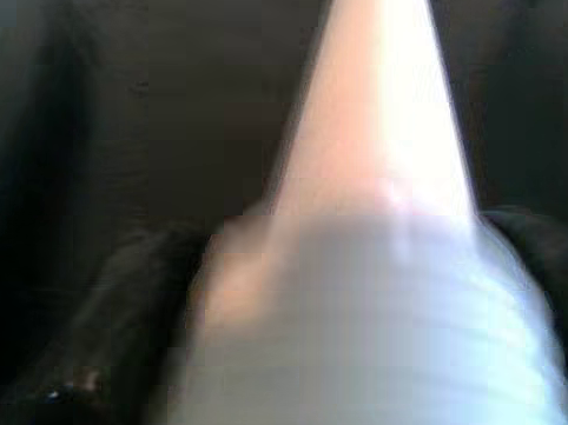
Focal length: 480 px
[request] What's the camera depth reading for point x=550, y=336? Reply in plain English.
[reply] The camera is separated from point x=550, y=336 by 0.063 m.
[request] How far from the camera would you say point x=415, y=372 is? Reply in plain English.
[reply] Point x=415, y=372 appears at a camera distance of 0.058 m.
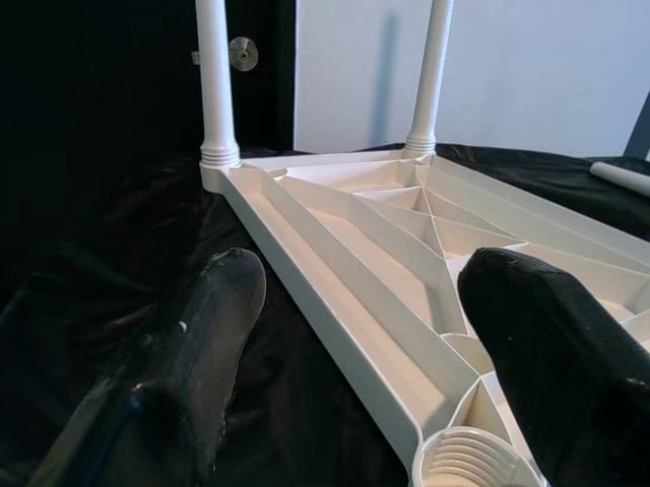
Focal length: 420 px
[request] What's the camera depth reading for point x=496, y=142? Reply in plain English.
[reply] The camera is separated from point x=496, y=142 by 0.903 m.
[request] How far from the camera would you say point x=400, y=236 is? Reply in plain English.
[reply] Point x=400, y=236 appears at a camera distance of 0.387 m.
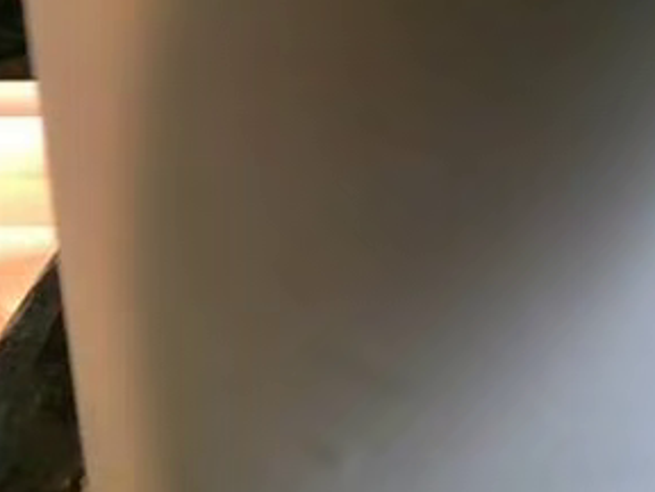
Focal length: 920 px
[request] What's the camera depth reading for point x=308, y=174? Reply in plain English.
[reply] The camera is separated from point x=308, y=174 by 0.055 m.
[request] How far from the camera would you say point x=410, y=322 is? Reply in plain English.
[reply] Point x=410, y=322 appears at a camera distance of 0.059 m.
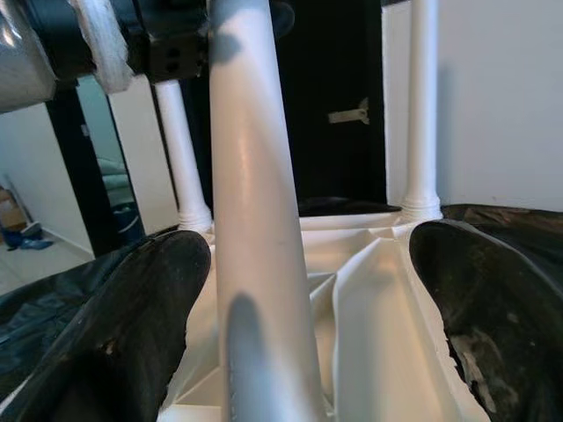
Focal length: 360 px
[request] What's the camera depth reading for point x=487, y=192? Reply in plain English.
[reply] The camera is separated from point x=487, y=192 by 0.596 m.
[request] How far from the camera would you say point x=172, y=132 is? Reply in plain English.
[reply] Point x=172, y=132 appears at a camera distance of 0.513 m.
